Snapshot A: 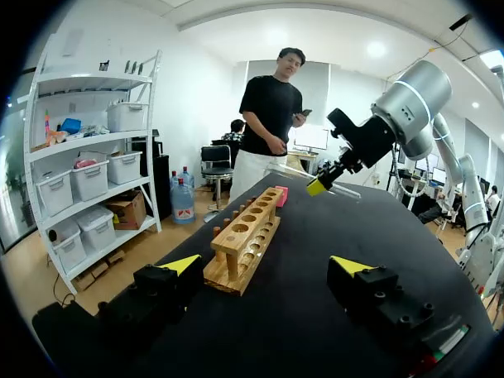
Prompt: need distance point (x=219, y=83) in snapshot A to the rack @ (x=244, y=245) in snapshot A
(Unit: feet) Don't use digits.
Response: eleven feet

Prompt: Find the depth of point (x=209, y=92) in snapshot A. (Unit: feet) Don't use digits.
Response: eight feet

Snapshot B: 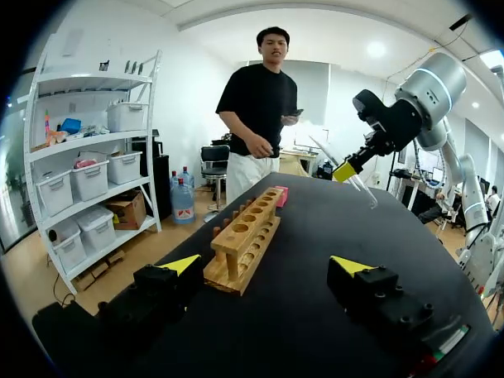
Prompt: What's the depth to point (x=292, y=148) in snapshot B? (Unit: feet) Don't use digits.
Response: nine feet

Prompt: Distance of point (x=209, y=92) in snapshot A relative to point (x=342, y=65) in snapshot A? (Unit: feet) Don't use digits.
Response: seven feet

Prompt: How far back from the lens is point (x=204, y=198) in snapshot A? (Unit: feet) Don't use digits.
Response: eight feet

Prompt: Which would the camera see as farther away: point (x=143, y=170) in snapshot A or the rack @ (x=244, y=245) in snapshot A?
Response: point (x=143, y=170) in snapshot A

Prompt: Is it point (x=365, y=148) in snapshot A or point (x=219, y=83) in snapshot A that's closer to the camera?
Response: point (x=365, y=148) in snapshot A

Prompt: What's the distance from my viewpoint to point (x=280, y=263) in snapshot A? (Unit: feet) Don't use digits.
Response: one foot

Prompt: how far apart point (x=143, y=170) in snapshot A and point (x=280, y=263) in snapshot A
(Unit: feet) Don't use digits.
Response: five feet

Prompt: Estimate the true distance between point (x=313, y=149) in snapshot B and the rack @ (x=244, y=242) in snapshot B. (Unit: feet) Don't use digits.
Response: nine feet

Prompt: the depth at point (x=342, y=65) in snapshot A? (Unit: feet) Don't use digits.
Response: seven feet

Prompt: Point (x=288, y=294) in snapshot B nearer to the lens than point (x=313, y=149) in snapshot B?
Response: yes

